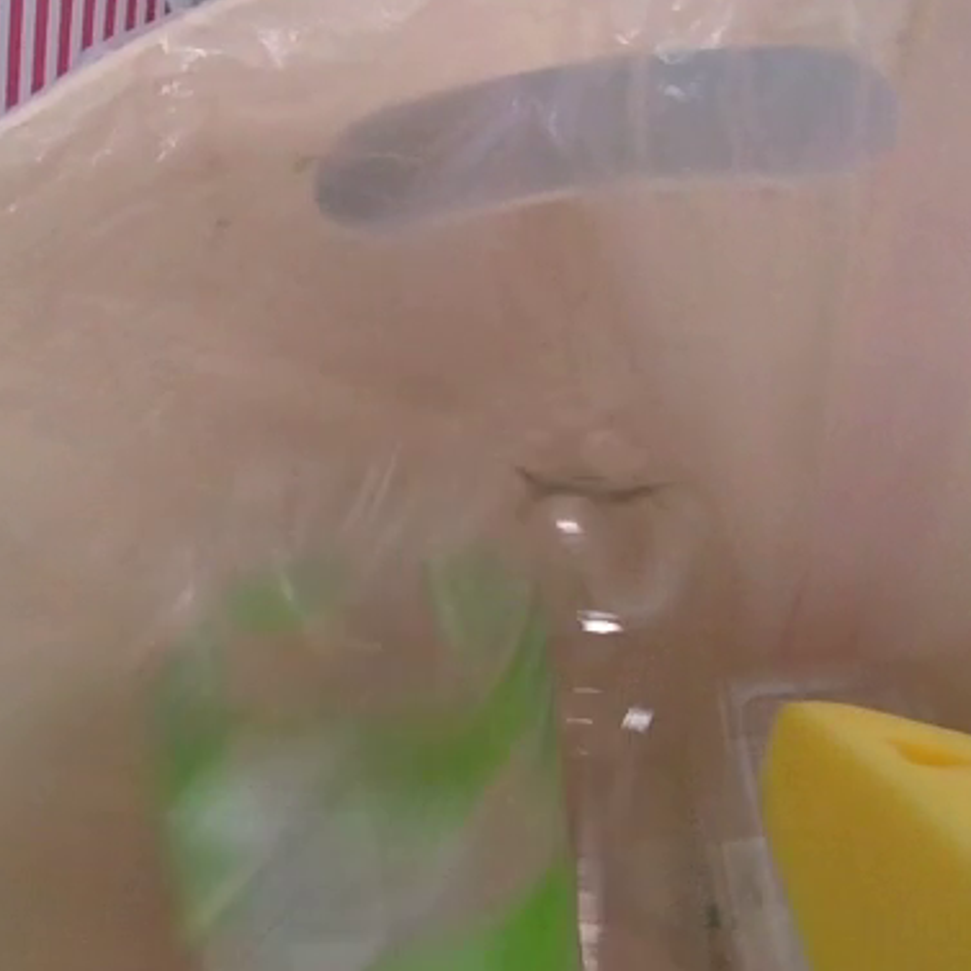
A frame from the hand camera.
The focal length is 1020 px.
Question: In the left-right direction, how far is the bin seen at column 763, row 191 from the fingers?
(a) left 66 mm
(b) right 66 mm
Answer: b

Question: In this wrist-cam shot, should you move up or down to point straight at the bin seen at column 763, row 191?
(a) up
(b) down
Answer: a

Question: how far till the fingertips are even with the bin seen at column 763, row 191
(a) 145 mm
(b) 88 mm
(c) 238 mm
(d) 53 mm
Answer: b

